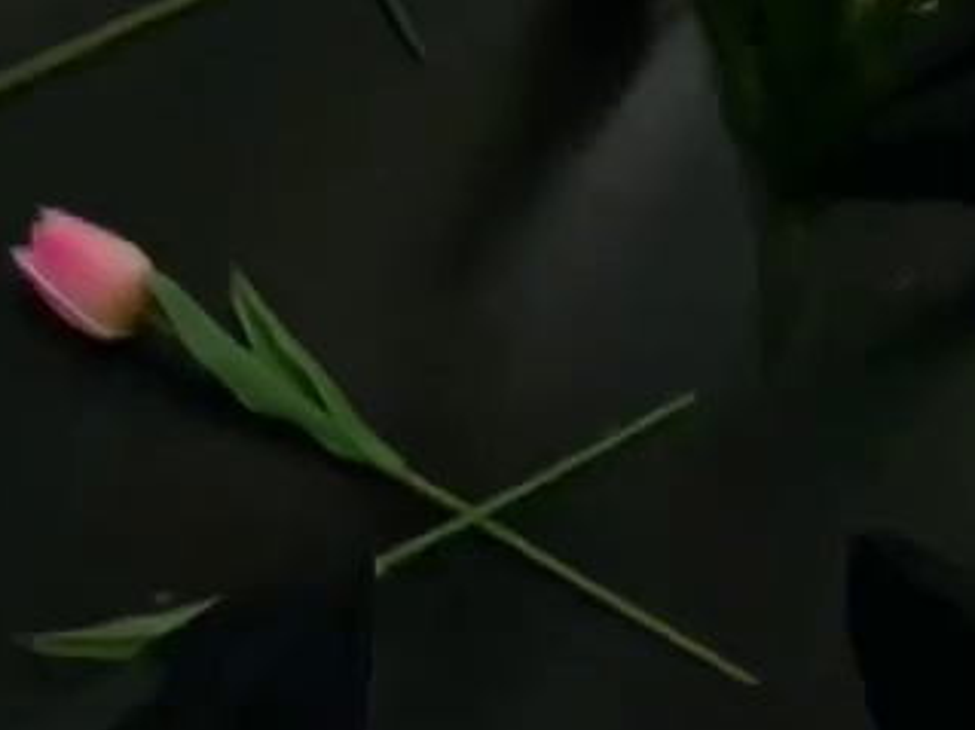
Query: how wide would u say the pink tulip located at [84, 267] is
(in cm)
Result: approximately 4.5cm
Query: Estimate, in the real 3D scene, the distance from the green stem located at [411, 478] to the pink tulip located at [84, 267]. (in cm)
Result: approximately 14.0cm
